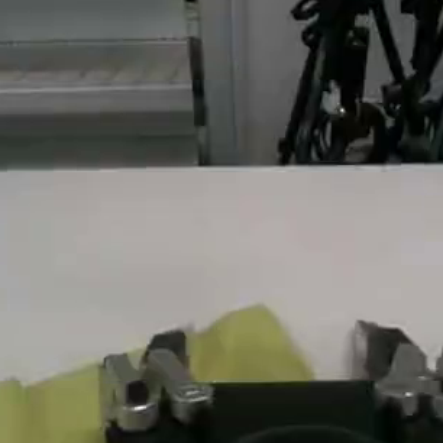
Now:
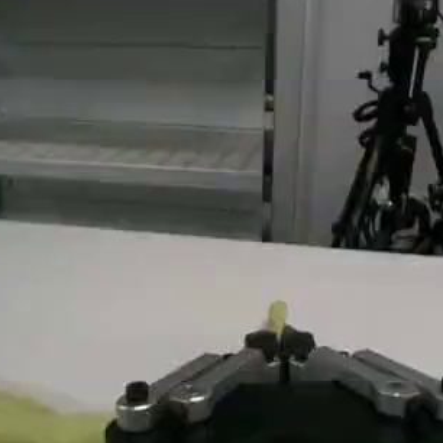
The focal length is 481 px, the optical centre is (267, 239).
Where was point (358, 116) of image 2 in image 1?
[297, 14]
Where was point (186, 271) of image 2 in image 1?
[98, 215]
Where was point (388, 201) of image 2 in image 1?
[340, 109]
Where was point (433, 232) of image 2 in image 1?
[388, 140]
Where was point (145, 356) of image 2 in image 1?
[40, 351]
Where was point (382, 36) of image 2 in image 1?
out of view
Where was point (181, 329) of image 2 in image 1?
[94, 300]
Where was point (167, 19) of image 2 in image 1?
out of view
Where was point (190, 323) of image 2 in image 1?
[106, 290]
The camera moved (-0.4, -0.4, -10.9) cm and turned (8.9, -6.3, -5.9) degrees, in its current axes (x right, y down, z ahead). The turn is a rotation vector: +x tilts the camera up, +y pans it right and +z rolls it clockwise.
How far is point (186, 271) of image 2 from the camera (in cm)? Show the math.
Same point in image 1: (98, 215)
Lens distortion: small
Without the rotation = (98, 215) rotated by (-8.9, 6.3, 5.9) degrees = (155, 275)
Disparity in x = 155 - 186 = -31 px
Pixels from centre = 155 - 267 = -112 px
Depth = (focal length * move right - pixels from centre * move ahead) / disparity = (481 * (-0.4) - (-112) * (-10.9)) / (-31) = (-192.4 - 1220.8) / (-31) = -1413.2 / (-31) = 45.6 cm
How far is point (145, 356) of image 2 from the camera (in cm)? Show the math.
Same point in image 1: (40, 351)
Lens distortion: small
Without the rotation = (40, 351) rotated by (-8.9, 6.3, 5.9) degrees = (79, 404)
Disparity in x = 79 - 145 = -66 px
Pixels from centre = 79 - 267 = -188 px
Depth = (focal length * move right - pixels from centre * move ahead) / disparity = (481 * (-0.4) - (-188) * (-10.9)) / (-66) = (-192.4 - 2049.2) / (-66) = -2241.6 / (-66) = 34.0 cm
